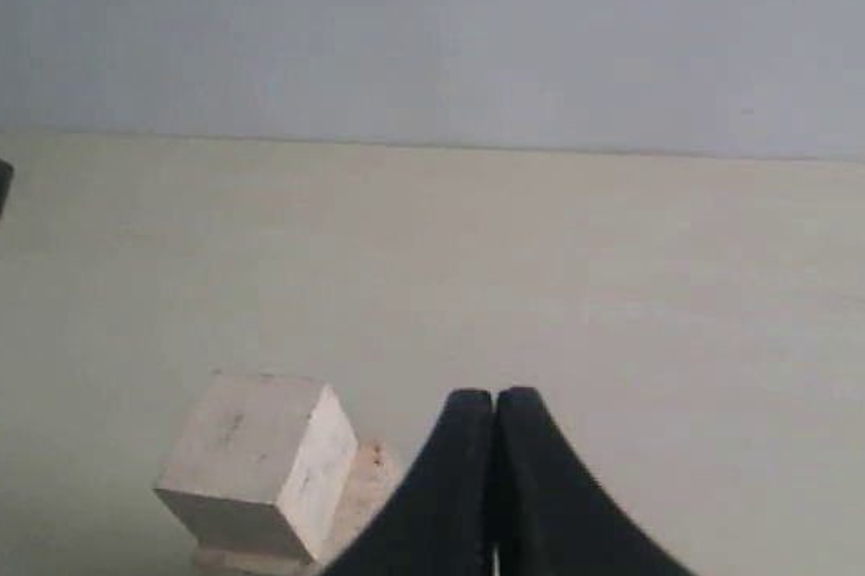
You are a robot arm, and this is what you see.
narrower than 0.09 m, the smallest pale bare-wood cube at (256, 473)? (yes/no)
yes
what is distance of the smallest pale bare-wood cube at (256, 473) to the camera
0.214 m
